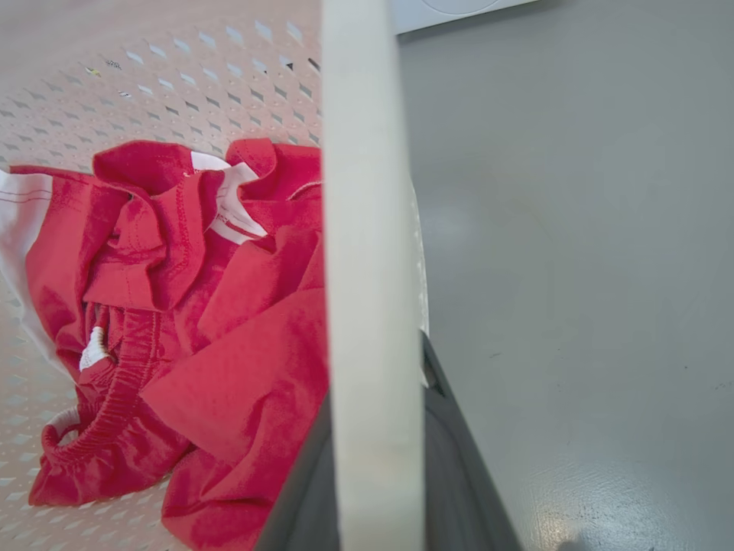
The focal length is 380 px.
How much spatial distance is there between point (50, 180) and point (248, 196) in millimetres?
105

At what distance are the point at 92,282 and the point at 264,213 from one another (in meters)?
0.107

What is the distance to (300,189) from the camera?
216 mm

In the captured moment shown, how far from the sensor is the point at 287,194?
21.9 cm

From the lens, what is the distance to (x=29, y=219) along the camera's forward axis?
211mm

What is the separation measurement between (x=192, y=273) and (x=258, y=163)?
0.234ft

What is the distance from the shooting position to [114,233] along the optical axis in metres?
0.226

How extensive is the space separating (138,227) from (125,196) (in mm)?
20

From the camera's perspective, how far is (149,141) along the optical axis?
21.1cm

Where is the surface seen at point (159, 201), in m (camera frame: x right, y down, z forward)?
(-0.115, -0.040, 0.218)

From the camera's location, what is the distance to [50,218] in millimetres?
216

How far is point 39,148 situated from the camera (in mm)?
205

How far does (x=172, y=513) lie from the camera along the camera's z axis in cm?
19.2

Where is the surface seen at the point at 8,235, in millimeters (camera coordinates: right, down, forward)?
(-191, -21, 207)

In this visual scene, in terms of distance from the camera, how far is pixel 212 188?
216 mm

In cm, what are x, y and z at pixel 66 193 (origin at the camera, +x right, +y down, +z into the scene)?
(-16.3, -4.4, 21.4)

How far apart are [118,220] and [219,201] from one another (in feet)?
0.196

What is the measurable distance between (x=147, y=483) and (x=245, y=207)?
16.8cm
